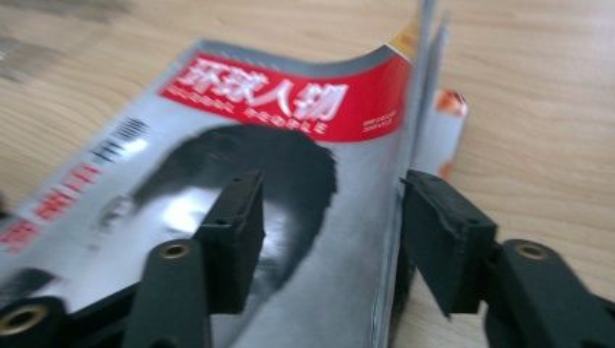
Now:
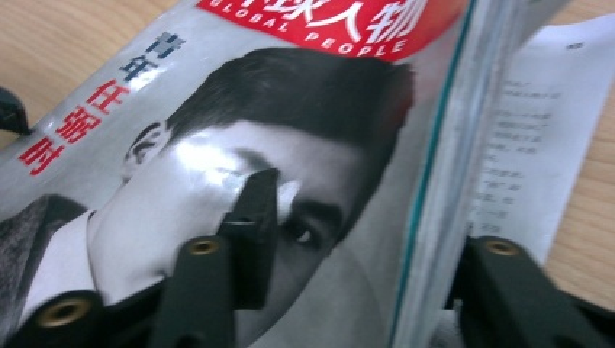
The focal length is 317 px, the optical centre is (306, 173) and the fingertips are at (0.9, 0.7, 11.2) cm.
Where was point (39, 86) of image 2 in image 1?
[21, 173]
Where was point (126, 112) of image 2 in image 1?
[96, 189]
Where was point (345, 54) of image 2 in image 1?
[280, 126]
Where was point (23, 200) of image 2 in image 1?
[2, 275]
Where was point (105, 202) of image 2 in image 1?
[74, 269]
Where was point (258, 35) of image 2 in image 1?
[209, 115]
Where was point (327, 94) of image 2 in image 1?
[265, 162]
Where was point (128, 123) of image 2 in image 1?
[97, 199]
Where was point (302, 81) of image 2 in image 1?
[244, 150]
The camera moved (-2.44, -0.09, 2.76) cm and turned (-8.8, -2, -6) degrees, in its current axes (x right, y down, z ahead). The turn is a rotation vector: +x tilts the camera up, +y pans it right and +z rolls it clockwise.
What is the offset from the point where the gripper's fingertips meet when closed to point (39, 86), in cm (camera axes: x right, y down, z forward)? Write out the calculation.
Same point in image 1: (21, 173)
Lens distortion: small, but the parallax is too slight for a reliable depth
Estimated depth ≈ 17.0 cm
Right of the camera ≈ -14.5 cm
Down from the camera ≈ -4.8 cm
From the fingertips = (right, down, depth) - fingertips = (-14.5, -4.8, 17.0) - (0.9, 0.7, 11.2) = (-15.4, -5.5, 5.8) cm
Between the fingers? no
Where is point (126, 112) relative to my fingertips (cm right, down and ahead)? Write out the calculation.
Same point in image 1: (96, 189)
Lens distortion: small, but the parallax is too slight for a reliable depth
Estimated depth ≈ 14.8 cm
Right of the camera = (x - centre x) · depth / focal length = (126 - 306) · 14.8 / 317 = -8.4 cm
Down from the camera = (y - centre y) · depth / focal length = (112 - 173) · 14.8 / 317 = -2.8 cm
From the fingertips = (right, down, depth) - fingertips = (-8.4, -2.8, 14.8) - (0.9, 0.7, 11.2) = (-9.3, -3.5, 3.6) cm
Between the fingers? no
